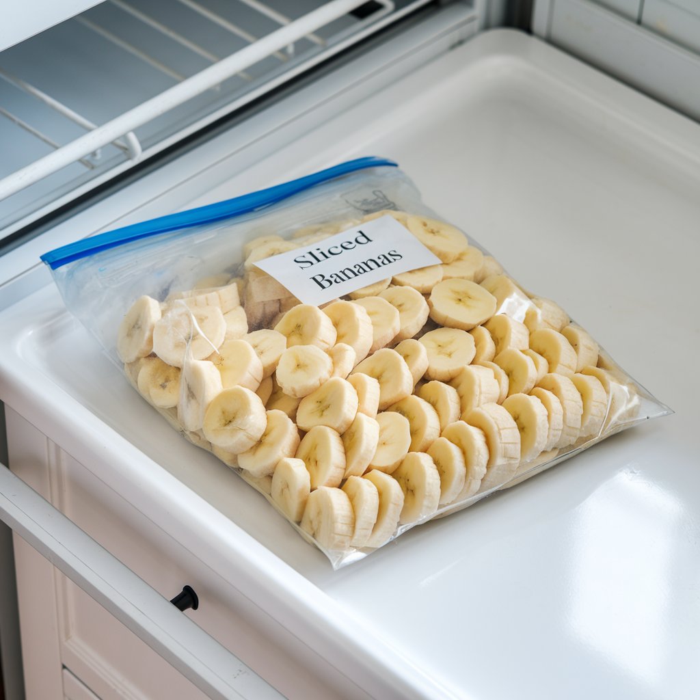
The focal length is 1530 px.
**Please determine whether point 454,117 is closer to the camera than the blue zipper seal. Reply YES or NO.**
NO

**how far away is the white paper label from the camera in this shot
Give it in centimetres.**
74.3cm, roughly.

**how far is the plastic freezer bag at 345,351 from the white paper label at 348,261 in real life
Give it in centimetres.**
Estimated: 6.7cm.

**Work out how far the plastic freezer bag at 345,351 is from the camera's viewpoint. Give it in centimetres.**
Close to 69.3cm.

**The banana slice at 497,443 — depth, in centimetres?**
Its depth is about 67.7cm.

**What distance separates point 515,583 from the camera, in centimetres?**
66.2cm or so.

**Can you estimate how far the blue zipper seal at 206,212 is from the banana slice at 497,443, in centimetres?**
Roughly 19.9cm in a straight line.

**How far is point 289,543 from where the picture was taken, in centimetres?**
It's roughly 67.7cm from the lens.

